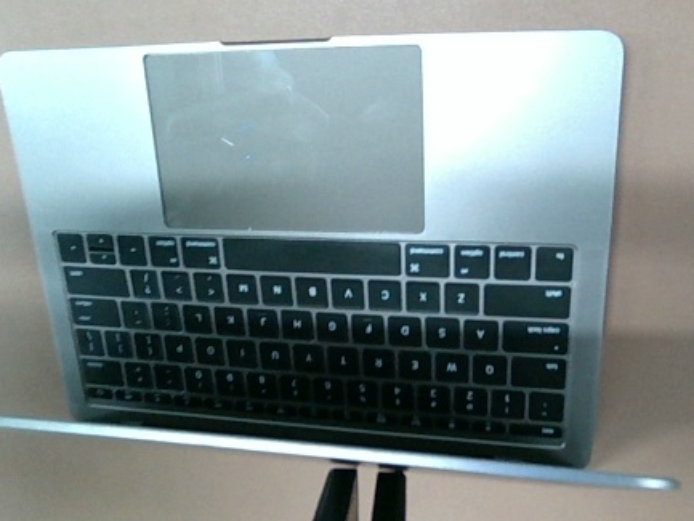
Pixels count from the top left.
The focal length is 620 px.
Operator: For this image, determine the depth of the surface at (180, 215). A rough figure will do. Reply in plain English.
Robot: Roughly 0.33 m from the viewpoint.
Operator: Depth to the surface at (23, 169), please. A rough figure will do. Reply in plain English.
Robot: About 0.35 m.
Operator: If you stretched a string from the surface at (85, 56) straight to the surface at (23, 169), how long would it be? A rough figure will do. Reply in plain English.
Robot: Roughly 0.07 m in a straight line.
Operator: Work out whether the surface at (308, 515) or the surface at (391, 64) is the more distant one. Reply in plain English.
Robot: The surface at (308, 515) sits farther back.
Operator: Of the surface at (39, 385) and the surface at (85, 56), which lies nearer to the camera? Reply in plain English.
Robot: the surface at (85, 56)
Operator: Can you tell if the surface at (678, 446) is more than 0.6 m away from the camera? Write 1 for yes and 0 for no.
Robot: 0
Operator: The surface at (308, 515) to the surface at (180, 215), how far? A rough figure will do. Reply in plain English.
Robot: That's roughly 0.19 m.
